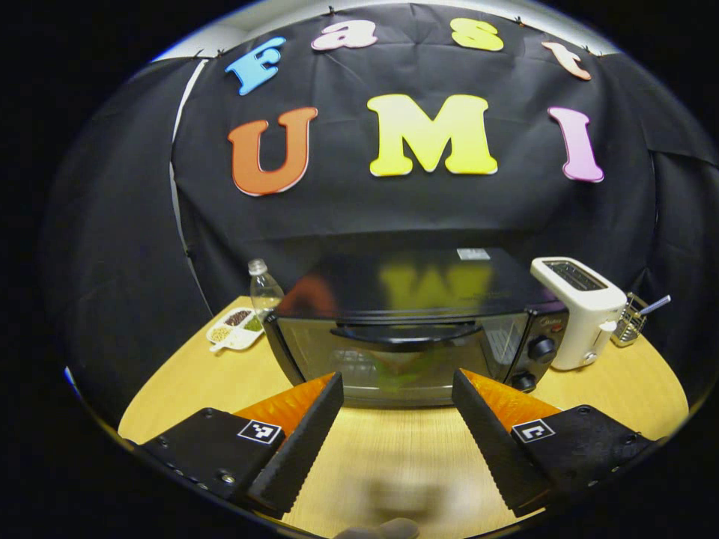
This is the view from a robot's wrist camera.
**Question:** what is distance of the spot at pixel column 283, row 269 to the camera
No need to be exact.
**Answer:** Approximately 70 cm

**Question:** Find the distance between the shut oven at column 411, row 329 and the spot at pixel column 497, row 250. No need to be exact.
**Answer:** Approximately 25 cm

**Question:** What's the z-distance of the shut oven at column 411, row 329 from the camera? No need to be exact.
**Answer:** Approximately 19 cm

